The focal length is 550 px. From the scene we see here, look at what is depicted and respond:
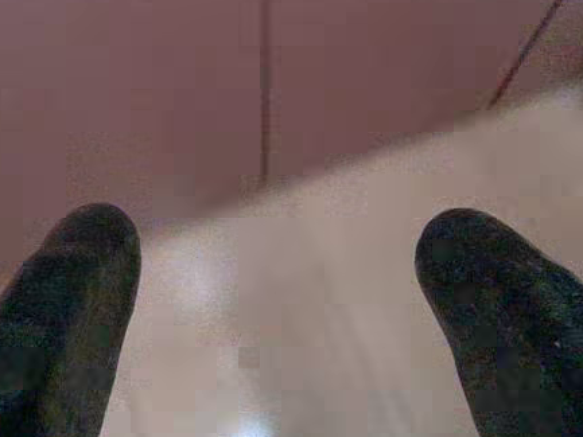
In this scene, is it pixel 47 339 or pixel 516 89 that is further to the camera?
pixel 516 89

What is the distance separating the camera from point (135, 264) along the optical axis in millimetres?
101

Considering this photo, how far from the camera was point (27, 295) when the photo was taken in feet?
0.221

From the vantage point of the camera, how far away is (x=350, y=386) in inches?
27.37

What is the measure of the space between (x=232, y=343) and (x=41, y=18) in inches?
18.84

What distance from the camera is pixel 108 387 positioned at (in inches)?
3.42

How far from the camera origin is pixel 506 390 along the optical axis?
7.6 centimetres

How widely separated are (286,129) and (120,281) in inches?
21.79

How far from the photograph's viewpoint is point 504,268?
80 mm

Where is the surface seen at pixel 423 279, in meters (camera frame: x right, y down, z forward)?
(0.024, 0.011, 0.104)

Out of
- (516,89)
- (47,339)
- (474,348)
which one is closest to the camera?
(47,339)

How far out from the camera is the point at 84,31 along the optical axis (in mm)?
374

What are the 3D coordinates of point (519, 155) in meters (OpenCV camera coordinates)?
(0.347, -0.098, 0.862)

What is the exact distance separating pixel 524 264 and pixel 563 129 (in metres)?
0.901

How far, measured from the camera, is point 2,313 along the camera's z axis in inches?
2.53

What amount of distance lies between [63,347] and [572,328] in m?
0.061

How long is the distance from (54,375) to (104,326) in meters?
0.020

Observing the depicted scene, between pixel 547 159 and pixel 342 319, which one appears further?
pixel 547 159

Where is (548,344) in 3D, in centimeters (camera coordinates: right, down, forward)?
(3.0, 1.5, 6.8)

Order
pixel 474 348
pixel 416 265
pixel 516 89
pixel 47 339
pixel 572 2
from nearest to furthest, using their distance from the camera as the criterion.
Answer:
1. pixel 47 339
2. pixel 474 348
3. pixel 416 265
4. pixel 572 2
5. pixel 516 89

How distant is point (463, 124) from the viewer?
865mm

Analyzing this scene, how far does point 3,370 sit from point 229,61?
1.460 feet

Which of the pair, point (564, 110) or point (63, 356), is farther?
point (564, 110)
